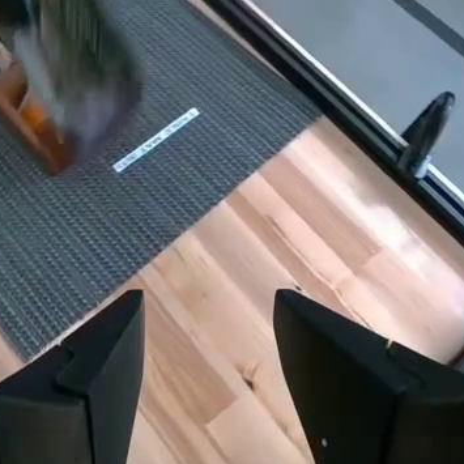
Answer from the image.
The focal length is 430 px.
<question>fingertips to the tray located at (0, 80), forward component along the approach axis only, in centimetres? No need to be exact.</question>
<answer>29 centimetres</answer>
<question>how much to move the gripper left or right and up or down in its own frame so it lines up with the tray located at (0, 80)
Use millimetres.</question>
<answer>left: 162 millimetres and up: 51 millimetres</answer>
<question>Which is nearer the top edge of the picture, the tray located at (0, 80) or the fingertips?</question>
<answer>the tray located at (0, 80)</answer>
